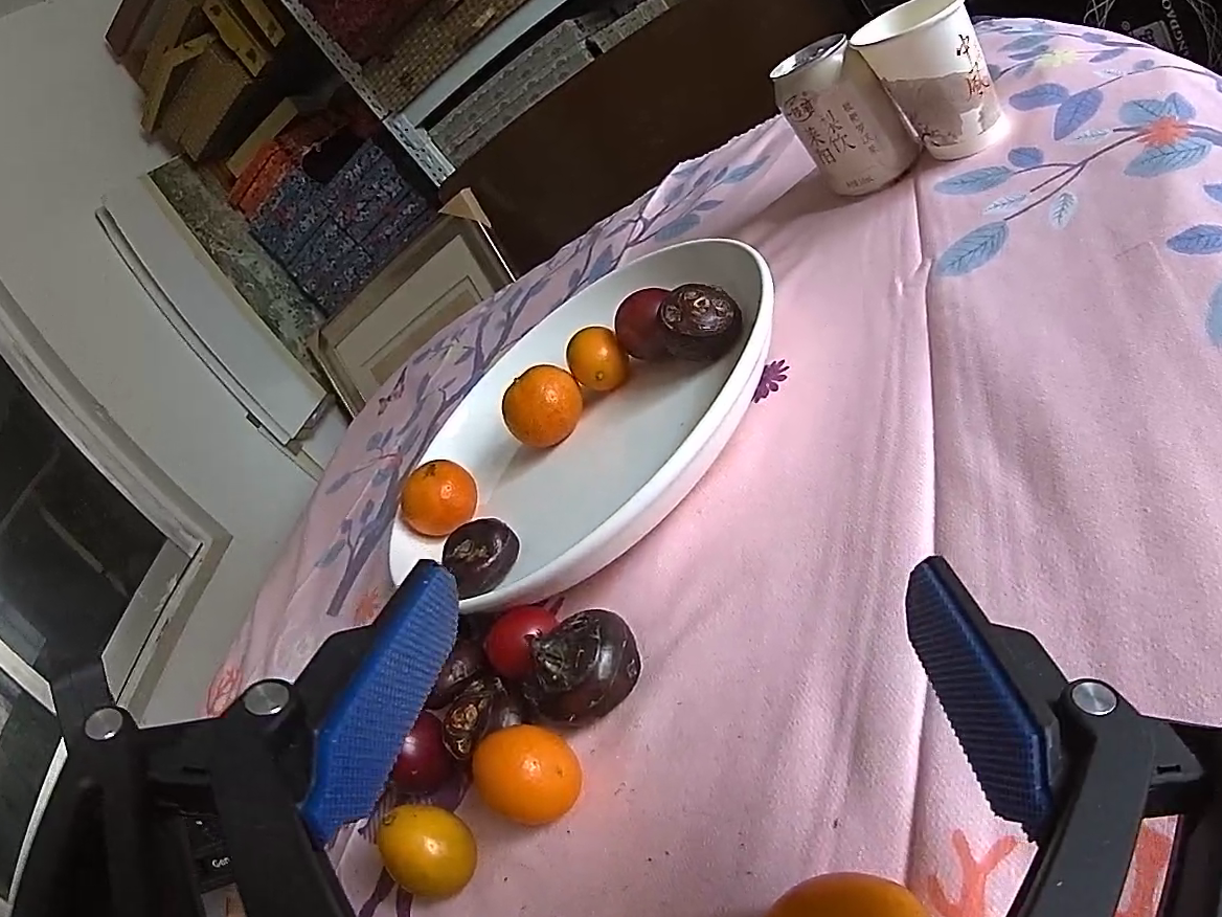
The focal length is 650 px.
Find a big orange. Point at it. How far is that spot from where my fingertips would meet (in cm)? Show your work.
Where the fingertips would meet: at (689, 571), depth ≈ 12.9 cm
Big orange: at (543, 400), depth ≈ 34.2 cm
Forward = object depth - fingertip depth = 34.2 - 12.9 = 21.3 cm
Right of the fingertips ≈ -7.7 cm
Down from the fingertips ≈ -3.3 cm
Distance = sqrt(forward^2 + right^2 + down^2) = sqrt(21.3^2 + (-7.7)^2 + (-3.3)^2) = 22.9 cm
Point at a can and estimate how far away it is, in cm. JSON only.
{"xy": [828, 92], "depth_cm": 33.1}
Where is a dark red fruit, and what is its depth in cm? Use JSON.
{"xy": [508, 627], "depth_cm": 23.5}
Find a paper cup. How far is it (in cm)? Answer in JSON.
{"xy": [921, 45], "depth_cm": 28.0}
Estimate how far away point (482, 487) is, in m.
0.377
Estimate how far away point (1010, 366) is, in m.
0.203
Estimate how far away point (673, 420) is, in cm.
30.6
